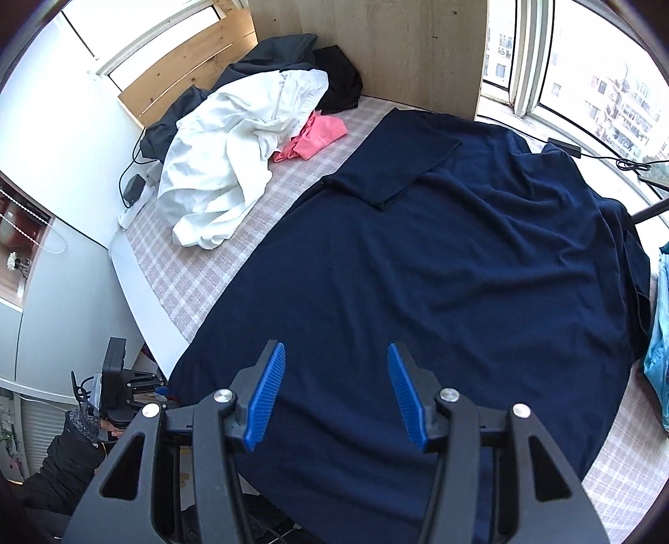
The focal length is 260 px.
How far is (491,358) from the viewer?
0.211 meters

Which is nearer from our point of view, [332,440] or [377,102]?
[332,440]

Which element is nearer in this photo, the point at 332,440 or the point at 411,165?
the point at 332,440

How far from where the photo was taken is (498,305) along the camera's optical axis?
0.224 m

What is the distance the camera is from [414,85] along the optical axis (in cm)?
32.2

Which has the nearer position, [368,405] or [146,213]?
[368,405]

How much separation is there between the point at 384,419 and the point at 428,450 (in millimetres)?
175

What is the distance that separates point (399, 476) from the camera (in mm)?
192

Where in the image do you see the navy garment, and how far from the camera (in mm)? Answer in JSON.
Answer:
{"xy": [439, 268], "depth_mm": 256}

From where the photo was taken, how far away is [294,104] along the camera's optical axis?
32.3cm

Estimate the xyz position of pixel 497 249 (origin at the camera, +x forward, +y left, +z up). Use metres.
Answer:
(0.246, -0.181, 0.032)

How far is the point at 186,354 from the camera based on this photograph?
11.08 inches

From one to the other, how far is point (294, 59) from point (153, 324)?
1.649 feet

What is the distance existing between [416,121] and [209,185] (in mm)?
328

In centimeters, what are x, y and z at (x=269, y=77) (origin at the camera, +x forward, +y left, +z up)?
(30.6, 10.3, 31.5)

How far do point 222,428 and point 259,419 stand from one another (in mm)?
16

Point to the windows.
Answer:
(594, 80)

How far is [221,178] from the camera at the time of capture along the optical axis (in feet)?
1.025

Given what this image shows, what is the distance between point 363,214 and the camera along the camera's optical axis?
0.302 m
